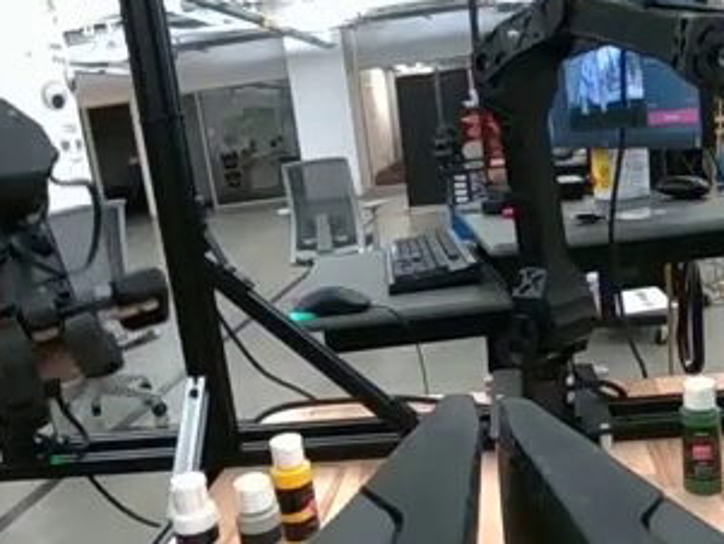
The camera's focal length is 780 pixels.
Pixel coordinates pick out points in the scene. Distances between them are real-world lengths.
Distance, the spot at [150, 143] to the spot at [280, 506]?
The spot at [150, 143] and the spot at [280, 506] sit about 15.4 inches from each other.
I want to know how far the spot at [470, 460] is from the camera.
From the lens, the spot at [470, 460] is about 3.3 inches away.
whats closer to the camera the spot at [280, 506] or the spot at [150, 143]
Of the two, the spot at [280, 506] and the spot at [150, 143], the one nearest the camera is the spot at [280, 506].
Tell me the distance from the camera to the spot at [597, 523].
From the lens, the spot at [597, 523] is about 2.7 inches away.
Find the depth of the spot at [260, 3].
The spot at [260, 3] is at a depth of 205.4 inches.
distance camera the spot at [378, 364]
The z-distance from the camera to the spot at [378, 364] is 50.0 inches.
